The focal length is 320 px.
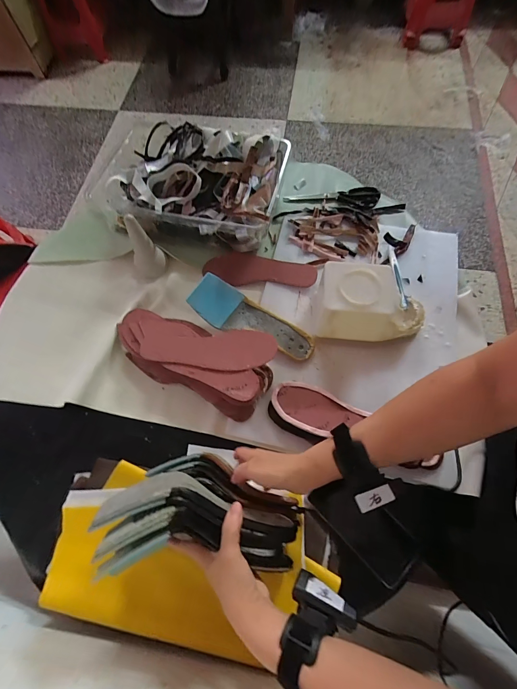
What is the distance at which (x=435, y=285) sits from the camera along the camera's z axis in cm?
64.4

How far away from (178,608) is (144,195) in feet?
2.34

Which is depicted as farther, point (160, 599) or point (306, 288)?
point (306, 288)

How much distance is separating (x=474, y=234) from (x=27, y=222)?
88.94 inches

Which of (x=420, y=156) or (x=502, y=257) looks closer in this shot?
(x=502, y=257)

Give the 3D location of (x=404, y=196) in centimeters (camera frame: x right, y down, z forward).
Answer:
(78.4, -79.7, 172.0)

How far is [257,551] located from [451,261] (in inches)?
25.67

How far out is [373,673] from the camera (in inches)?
10.73

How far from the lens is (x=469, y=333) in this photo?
2.017ft

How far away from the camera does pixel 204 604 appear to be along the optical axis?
0.44 meters

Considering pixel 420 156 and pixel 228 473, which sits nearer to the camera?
pixel 228 473

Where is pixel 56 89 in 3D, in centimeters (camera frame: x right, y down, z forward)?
(-130.6, -165.0, 207.4)

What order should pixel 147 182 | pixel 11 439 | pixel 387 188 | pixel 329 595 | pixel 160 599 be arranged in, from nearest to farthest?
pixel 329 595 → pixel 160 599 → pixel 11 439 → pixel 147 182 → pixel 387 188

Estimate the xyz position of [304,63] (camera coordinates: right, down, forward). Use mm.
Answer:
(290, -1766, 2016)

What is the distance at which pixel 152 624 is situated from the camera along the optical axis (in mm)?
420

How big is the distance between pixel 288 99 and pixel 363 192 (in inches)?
69.61

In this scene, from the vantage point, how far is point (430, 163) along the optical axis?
1.77m

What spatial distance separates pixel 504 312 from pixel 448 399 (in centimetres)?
139.7

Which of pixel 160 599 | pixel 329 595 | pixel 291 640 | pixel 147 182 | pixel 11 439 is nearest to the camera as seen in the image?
pixel 291 640

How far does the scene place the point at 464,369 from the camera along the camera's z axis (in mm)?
316

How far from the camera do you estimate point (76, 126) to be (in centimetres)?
191.3

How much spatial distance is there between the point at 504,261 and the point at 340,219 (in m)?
1.26

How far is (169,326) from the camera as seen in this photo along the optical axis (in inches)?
22.90
